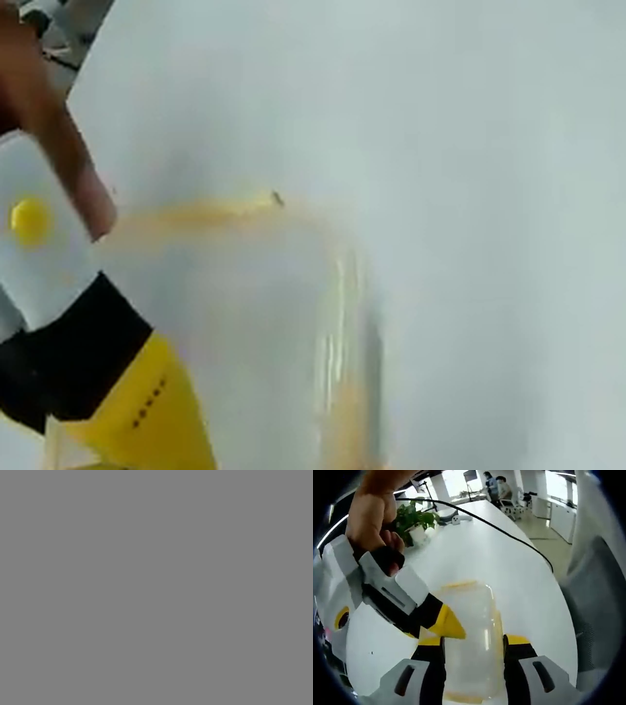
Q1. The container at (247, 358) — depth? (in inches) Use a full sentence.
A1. The estimated depth of the container at (247, 358) from the camera is 7.8 inches.

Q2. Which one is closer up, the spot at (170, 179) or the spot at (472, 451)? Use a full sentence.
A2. Of the spot at (170, 179) and the spot at (472, 451), the one in front from the camera's view is the spot at (472, 451).

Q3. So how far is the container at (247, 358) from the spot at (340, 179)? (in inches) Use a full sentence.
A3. The real-world distance between the container at (247, 358) and the spot at (340, 179) is approximately 4.3 inches.

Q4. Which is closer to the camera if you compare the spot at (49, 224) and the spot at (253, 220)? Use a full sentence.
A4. Weighing the spot at (49, 224) against the spot at (253, 220) for camera distance, the nearer is the spot at (49, 224).

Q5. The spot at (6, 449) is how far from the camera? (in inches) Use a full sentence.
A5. As far as I can tell, the spot at (6, 449) is 8.1 inches from the camera.

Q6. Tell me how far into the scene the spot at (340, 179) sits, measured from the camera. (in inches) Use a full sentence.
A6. The camera sees the spot at (340, 179) at a depth of 9.0 inches.

